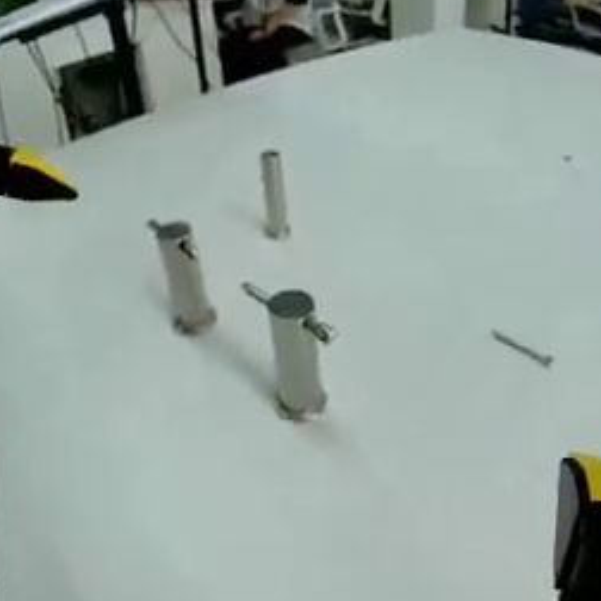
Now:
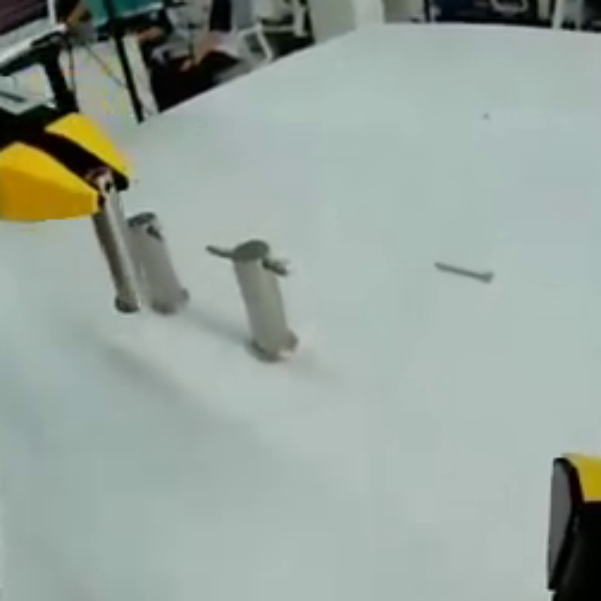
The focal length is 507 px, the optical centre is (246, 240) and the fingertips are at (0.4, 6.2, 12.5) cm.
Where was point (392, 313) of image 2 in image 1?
[435, 387]
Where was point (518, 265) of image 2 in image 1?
[576, 351]
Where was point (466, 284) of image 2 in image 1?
[521, 363]
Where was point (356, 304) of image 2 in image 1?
[398, 367]
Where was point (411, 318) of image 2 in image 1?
[454, 396]
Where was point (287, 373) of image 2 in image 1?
[310, 439]
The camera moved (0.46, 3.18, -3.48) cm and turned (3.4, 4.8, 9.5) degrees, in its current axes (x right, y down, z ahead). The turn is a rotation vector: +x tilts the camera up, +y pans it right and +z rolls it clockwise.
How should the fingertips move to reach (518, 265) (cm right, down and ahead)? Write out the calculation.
Same point in image 1: (576, 351)
Lens distortion: too large to triangulate
Depth ≈ 28.2 cm
Right of the camera ≈ 16.8 cm
Down from the camera ≈ 1.6 cm
From the fingertips = (right, down, depth) - fingertips = (16.8, 1.6, 28.2) - (0.4, 6.2, 12.5) = (16.4, -4.6, 15.7) cm
Is that point where the fingertips would close? no
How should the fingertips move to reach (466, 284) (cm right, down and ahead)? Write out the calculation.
Same point in image 1: (521, 363)
Lens distortion: too large to triangulate
Depth ≈ 28.2 cm
Right of the camera ≈ 13.1 cm
Down from the camera ≈ 2.6 cm
From the fingertips = (right, down, depth) - fingertips = (13.1, 2.6, 28.2) - (0.4, 6.2, 12.5) = (12.7, -3.6, 15.7) cm
Is that point where the fingertips would close? no
